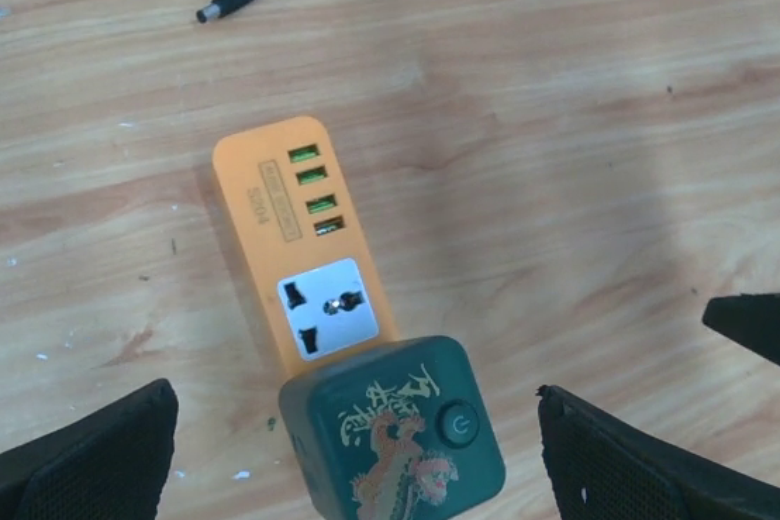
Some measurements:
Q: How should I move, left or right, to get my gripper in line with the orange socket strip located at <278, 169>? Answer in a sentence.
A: Compared with the jaws, the orange socket strip located at <278, 169> is off to the left.
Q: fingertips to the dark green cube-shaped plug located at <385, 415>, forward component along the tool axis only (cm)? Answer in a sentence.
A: The forward distance from the fingertips along the gripper's pointing direction to the dark green cube-shaped plug located at <385, 415> is 1.7 centimeters.
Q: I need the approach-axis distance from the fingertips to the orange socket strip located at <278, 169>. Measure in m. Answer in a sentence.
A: The forward offset of the orange socket strip located at <278, 169> from the gripper's fingertips along the gripper's axis is 0.122 meters.
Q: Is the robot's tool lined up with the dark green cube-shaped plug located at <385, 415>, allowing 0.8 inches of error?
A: no
